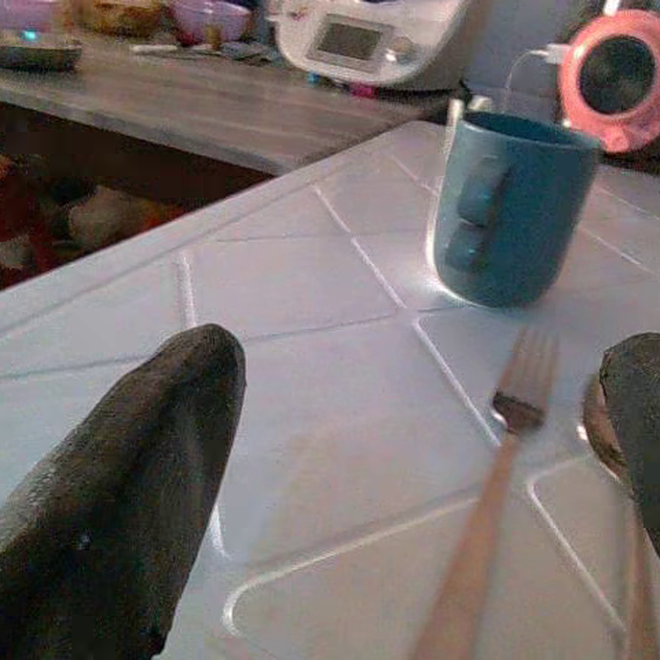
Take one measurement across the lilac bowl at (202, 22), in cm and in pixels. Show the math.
True span ≈ 12.2 cm
Opposite edges: (176, 22), (246, 22)
Apparent span = 246 - 176 = 70 px
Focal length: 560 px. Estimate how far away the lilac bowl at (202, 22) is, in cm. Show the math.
Distance = focal length × true span / apparent span = 560 × 12.2 / 70 = 97.6 cm
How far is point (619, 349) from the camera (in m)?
0.098
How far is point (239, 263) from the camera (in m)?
0.291
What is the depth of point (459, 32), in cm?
78.9
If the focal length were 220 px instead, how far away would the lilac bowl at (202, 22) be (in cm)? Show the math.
Distance = focal length × true span / apparent span = 220 × 12.2 / 70 = 38.3 cm
